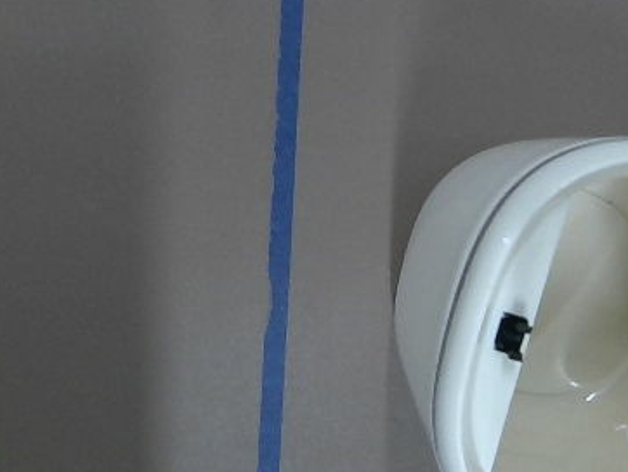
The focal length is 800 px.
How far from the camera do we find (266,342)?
37.6 centimetres

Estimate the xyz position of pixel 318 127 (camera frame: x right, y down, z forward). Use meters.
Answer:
(0.002, -0.050, 0.364)

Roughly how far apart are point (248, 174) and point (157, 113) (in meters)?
0.050

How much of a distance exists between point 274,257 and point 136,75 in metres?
0.104

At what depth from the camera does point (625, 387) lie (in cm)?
35.9

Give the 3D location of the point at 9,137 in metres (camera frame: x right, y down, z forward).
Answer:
(-0.138, -0.044, 0.360)

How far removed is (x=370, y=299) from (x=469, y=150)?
0.083m

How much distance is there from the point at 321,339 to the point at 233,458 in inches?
2.72

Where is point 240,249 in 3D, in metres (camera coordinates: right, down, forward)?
(-0.034, 0.006, 0.371)

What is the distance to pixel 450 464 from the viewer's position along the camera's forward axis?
0.261 metres

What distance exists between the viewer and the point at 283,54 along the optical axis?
35.6 cm

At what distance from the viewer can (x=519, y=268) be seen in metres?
0.262

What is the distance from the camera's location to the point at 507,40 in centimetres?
36.5

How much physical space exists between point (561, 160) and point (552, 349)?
0.140 meters

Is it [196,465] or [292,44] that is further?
[196,465]

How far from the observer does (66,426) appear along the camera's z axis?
0.378 meters

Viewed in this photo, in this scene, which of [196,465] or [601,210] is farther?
[196,465]

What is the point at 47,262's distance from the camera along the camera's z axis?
0.368 meters

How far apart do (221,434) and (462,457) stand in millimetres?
153

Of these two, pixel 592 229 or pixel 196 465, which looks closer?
pixel 592 229

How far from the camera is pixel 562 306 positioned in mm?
364
